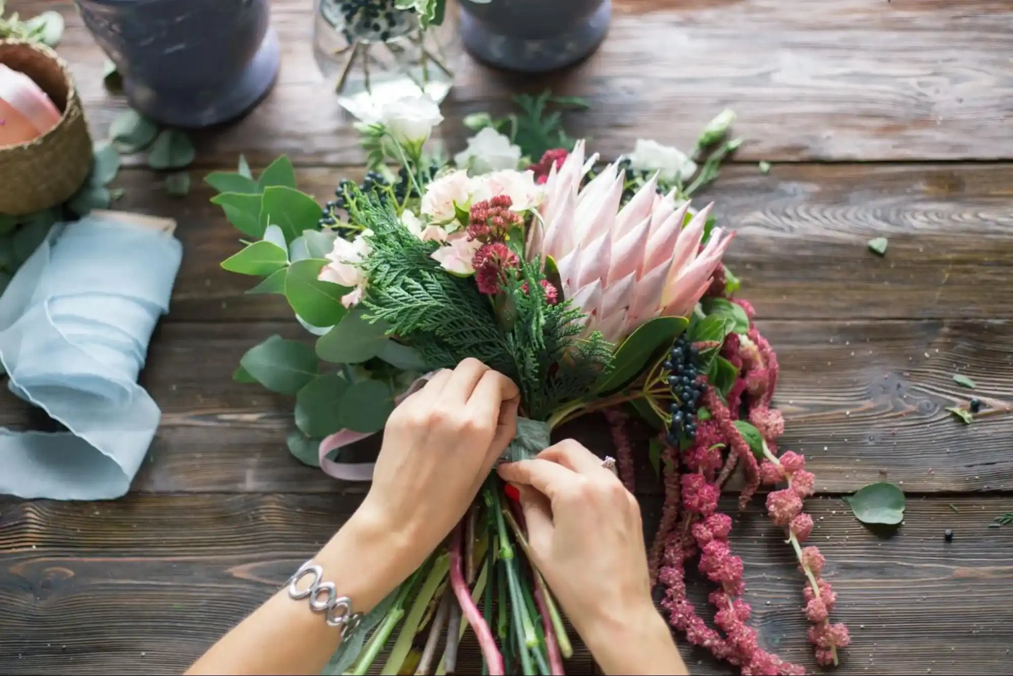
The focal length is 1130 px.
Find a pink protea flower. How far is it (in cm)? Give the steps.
Pixel: (622, 248)
Endpoints: (545, 196), (697, 299)
Size in pixels = √((697 − 545)² + (299 − 196)²) = 184 px
Actual size ≈ 12.3 cm
Depth = focal length × actual size ÷ size in pixels = 1130 × 12.3 ÷ 184 = 75.5 cm
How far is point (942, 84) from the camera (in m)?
1.019
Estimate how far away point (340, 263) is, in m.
0.765
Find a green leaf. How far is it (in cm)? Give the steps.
Pixel: (641, 350)
Endpoints: (597, 391), (685, 317)
Size in pixels = √((685 − 597)² + (391 − 317)²) = 115 px
Actual size ≈ 8.0 cm
Depth = focal length × actual size ÷ size in pixels = 1130 × 8.0 ÷ 115 = 78.6 cm
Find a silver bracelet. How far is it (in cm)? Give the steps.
Pixel: (327, 604)
Endpoints: (296, 571), (354, 629)
Size in pixels = √((354 − 296)² + (629 − 571)²) = 82 px
Actual size ≈ 5.1 cm
Depth = focal length × actual size ÷ size in pixels = 1130 × 5.1 ÷ 82 = 70.3 cm
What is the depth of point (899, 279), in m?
0.949
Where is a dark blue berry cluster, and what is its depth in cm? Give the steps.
Pixel: (683, 389)
Endpoints: (677, 445), (684, 333)
Size in pixels = √((684 − 677)² + (445 − 333)²) = 112 px
Actual size ≈ 7.8 cm
Depth = focal length × actual size ÷ size in pixels = 1130 × 7.8 ÷ 112 = 78.7 cm
